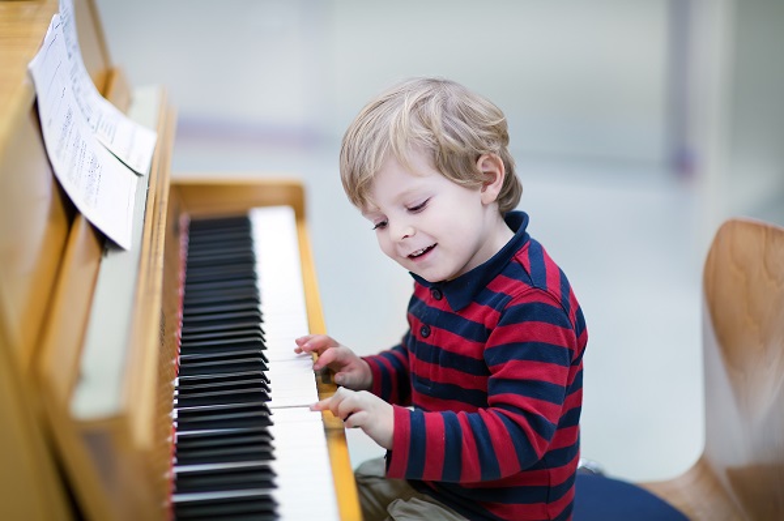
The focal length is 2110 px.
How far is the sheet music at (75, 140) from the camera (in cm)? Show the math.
Endpoints: (35, 55), (130, 249)
Actual span ≈ 20.6 cm
Span in pixels = √((130 − 35)² + (249 − 55)²) = 216 px
Depth = focal length × actual span ÷ span in pixels = 2110 × 20.6 ÷ 216 = 201.2 cm
